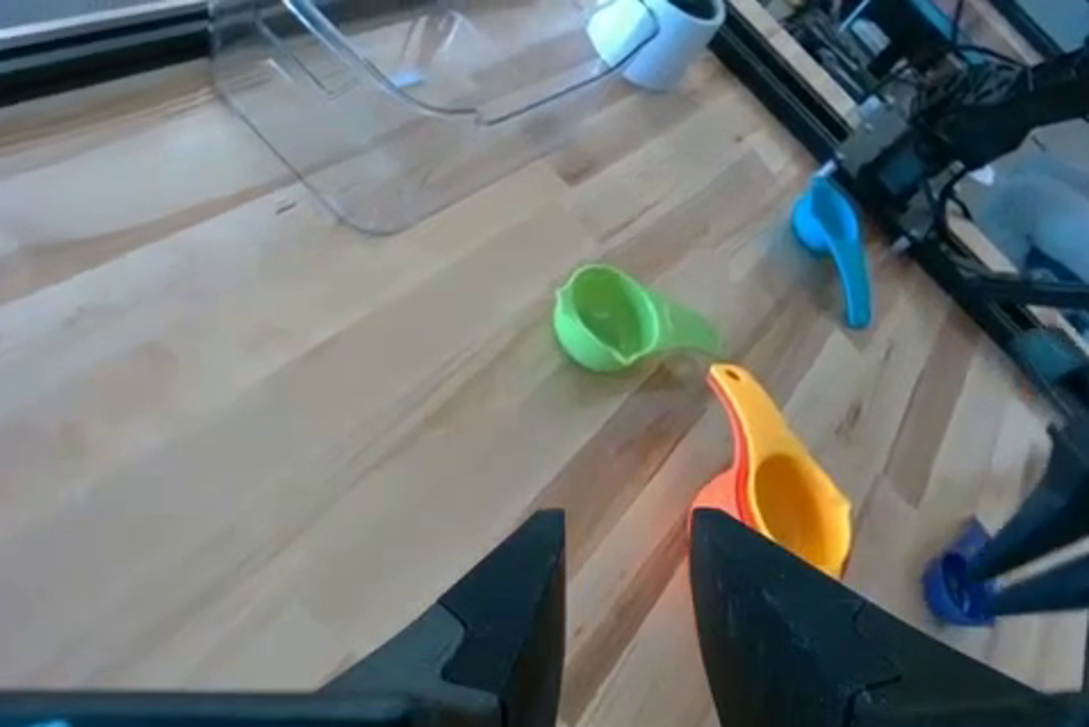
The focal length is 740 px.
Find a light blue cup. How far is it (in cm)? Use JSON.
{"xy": [832, 240], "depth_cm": 64.2}
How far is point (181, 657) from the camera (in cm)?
28.5
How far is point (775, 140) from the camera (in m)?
0.732
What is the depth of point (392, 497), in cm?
35.9
